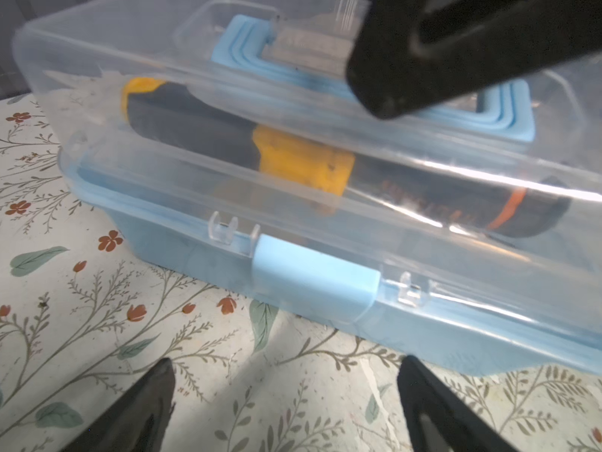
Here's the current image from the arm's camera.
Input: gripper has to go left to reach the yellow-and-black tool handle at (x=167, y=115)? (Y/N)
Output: Y
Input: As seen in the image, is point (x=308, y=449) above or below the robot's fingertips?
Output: below
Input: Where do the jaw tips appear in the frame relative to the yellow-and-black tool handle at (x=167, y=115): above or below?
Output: below
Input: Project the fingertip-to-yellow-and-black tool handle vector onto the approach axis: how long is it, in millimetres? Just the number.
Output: 50
